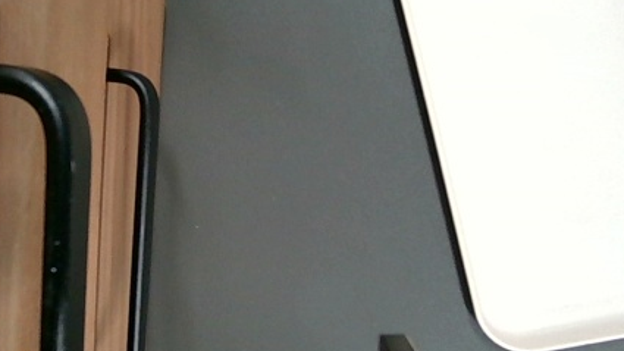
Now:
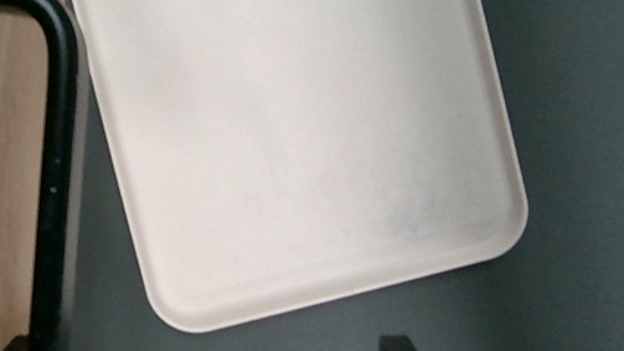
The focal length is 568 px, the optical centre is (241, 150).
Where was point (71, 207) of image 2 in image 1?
moved
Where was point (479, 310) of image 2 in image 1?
out of view
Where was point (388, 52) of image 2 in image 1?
out of view
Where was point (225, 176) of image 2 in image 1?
[559, 198]
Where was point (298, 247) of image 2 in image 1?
out of view
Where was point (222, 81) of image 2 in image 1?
[560, 99]
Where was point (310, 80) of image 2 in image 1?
out of view
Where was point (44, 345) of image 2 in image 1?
on the gripper
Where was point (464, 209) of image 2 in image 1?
out of view
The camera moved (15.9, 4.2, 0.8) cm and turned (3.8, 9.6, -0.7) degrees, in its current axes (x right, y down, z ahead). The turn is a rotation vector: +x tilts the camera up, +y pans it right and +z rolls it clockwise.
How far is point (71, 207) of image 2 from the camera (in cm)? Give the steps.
Same point in image 1: it moved, so can't triangulate
Depth ≈ 13.5 cm
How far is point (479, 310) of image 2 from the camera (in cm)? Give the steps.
Same point in image 1: out of view, so can't triangulate
Depth ≈ 40.6 cm
